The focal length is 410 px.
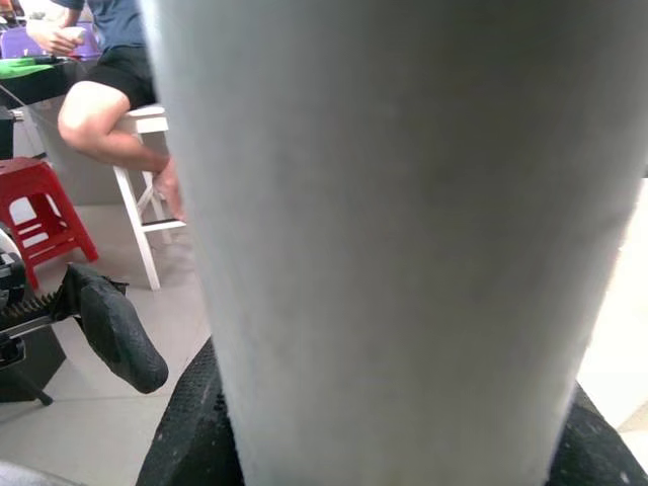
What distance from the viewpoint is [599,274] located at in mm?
54

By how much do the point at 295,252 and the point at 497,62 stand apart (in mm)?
29

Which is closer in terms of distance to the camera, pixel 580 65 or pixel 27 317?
pixel 580 65

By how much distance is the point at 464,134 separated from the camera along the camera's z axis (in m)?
0.042

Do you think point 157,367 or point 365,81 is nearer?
point 365,81

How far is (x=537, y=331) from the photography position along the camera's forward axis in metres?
0.052

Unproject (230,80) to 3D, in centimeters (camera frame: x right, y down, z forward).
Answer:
(-1.1, -1.7, 4.4)

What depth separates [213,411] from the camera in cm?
6.6

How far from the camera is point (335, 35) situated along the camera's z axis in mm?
40

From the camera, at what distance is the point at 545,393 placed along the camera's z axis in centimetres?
5.7

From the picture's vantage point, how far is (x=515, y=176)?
43mm

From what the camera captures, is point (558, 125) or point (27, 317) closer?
point (558, 125)

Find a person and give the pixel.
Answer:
(106, 75)

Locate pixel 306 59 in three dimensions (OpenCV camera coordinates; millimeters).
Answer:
(-2, -18, 41)

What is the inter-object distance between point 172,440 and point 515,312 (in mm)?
53

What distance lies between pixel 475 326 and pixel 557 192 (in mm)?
18

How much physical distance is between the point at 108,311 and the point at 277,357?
14.7cm

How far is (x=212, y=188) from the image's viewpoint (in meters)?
0.051
